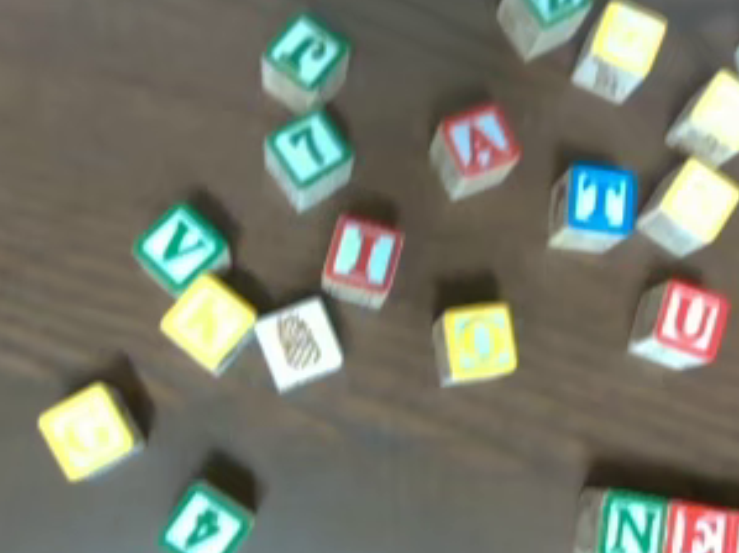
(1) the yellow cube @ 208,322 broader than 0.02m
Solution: Yes
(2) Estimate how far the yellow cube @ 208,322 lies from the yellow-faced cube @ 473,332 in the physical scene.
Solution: Around 0.114m
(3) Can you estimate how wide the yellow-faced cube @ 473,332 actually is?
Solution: Around 0.035m
